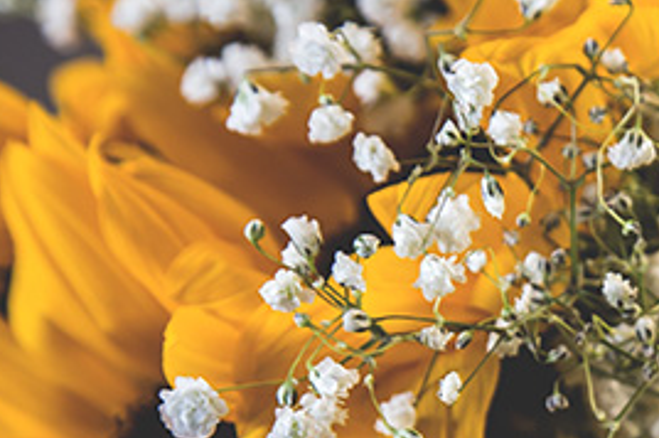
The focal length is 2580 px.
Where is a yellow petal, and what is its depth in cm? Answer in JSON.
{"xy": [70, 262], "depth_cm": 36.3}
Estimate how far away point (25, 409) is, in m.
0.380
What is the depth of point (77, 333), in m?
0.369
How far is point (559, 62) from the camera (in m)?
0.343
